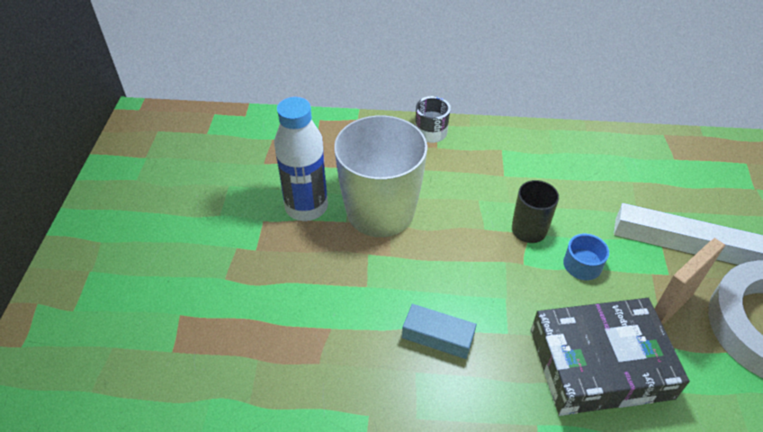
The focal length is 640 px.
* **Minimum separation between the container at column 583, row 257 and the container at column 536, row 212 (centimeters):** 2.5
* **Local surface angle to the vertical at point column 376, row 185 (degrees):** 1
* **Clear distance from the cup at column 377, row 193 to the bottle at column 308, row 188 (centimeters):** 1.3
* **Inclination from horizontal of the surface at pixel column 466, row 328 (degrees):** 0
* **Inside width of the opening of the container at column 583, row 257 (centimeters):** 3.4
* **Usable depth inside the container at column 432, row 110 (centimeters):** 3.3
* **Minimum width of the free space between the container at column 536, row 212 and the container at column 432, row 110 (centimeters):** 13.7
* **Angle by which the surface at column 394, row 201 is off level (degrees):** 86
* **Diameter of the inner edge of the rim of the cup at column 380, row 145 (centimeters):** 8.3
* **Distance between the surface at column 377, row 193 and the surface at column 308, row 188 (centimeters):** 7.9
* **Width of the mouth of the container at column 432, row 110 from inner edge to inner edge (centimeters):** 3.5
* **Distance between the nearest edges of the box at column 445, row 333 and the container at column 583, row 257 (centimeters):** 11.9
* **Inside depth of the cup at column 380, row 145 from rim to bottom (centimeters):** 8.9
